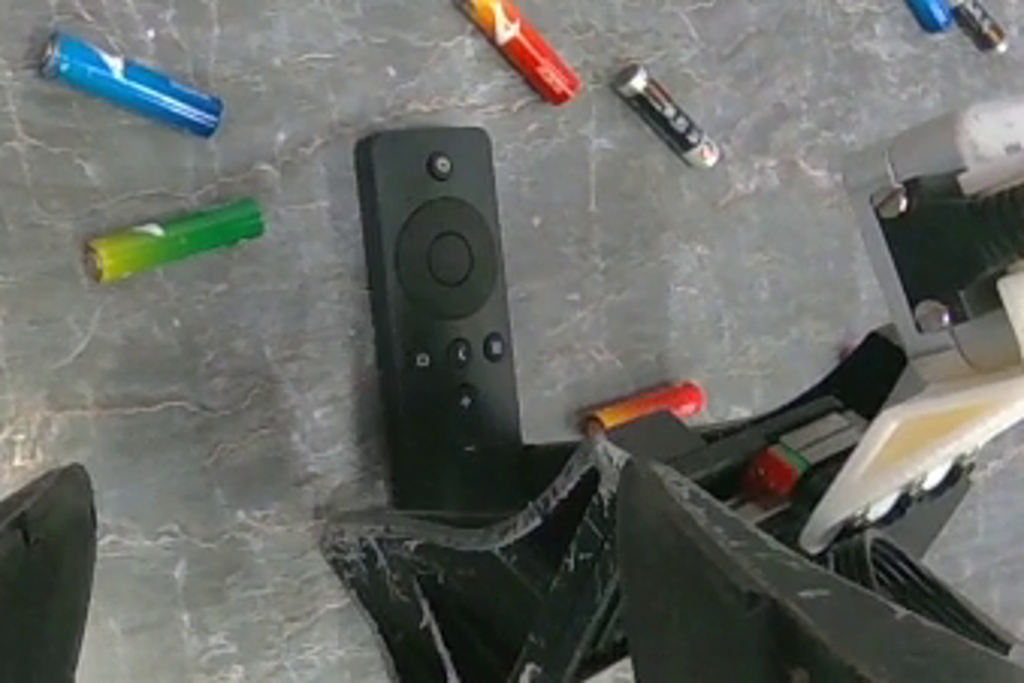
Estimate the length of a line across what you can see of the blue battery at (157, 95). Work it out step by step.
True size: about 4.2 cm
Opposite edges: (47, 51), (218, 120)
Apparent size = sqrt((218 - 47)^2 + (120 - 51)^2) = 184 px
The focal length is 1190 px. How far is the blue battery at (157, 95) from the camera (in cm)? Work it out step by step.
Distance from the camera = focal length * true size / apparent size = 1190 * 4.2 / 184 = 27.2 cm
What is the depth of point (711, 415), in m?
0.387
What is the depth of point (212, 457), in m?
0.290
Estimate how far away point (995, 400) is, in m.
0.194
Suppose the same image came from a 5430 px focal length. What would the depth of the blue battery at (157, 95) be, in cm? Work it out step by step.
Distance from the camera = focal length * true size / apparent size = 5430 * 4.2 / 184 = 123.9 cm
